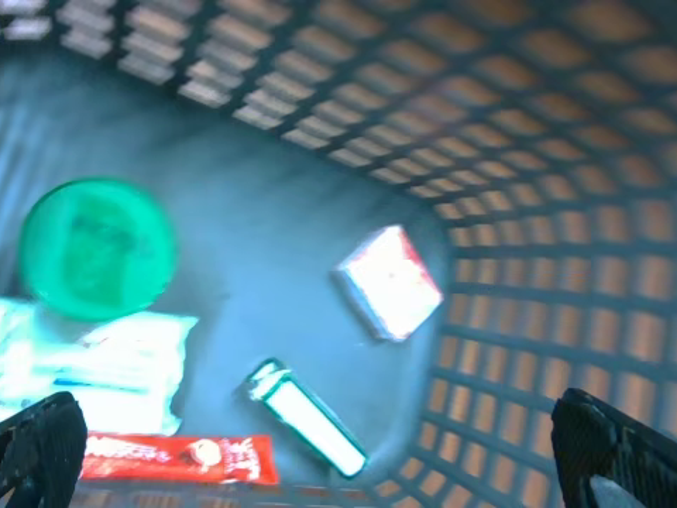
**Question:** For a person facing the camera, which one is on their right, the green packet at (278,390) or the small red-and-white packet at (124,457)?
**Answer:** the small red-and-white packet

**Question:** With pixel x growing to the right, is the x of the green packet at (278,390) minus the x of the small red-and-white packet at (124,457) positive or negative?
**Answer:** positive

